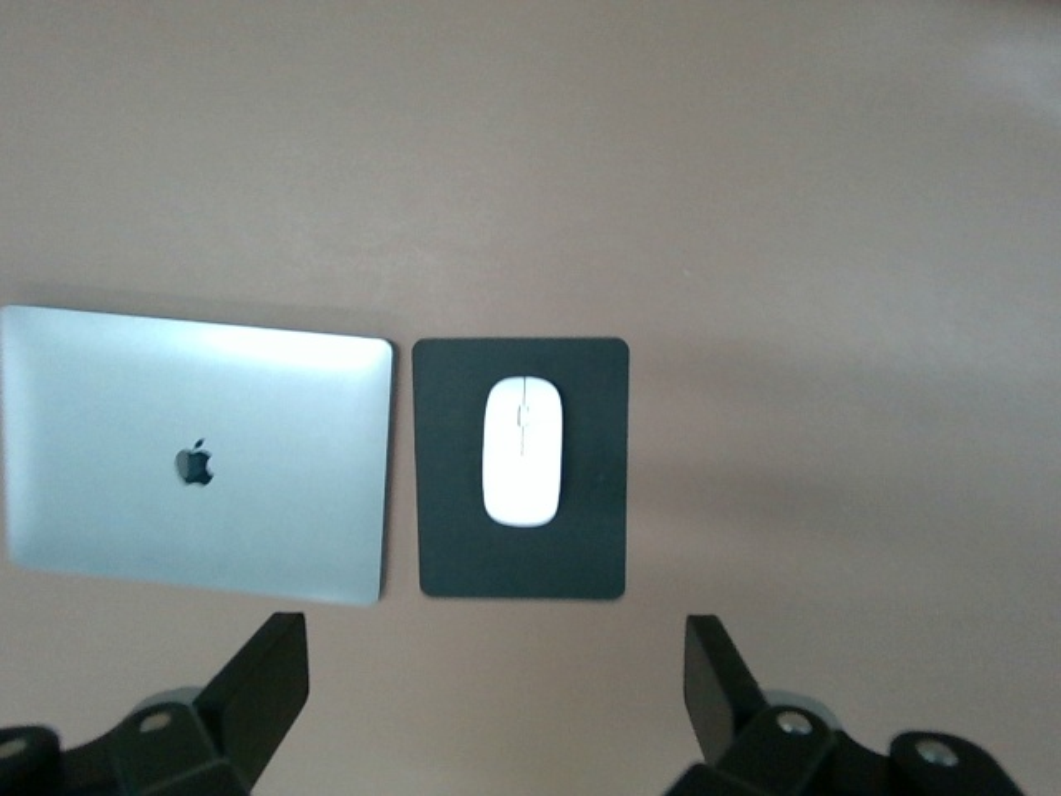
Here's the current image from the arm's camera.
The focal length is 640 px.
Input: If something is placed just right of the silver laptop in the picture, is it on the side of the silver laptop that faces the white mouse?
A: yes
B: no
Output: A
Input: After rotating the frame by 180°, which direction from the silver laptop, left or right, would you look to find the white mouse?
A: left
B: right
Output: A
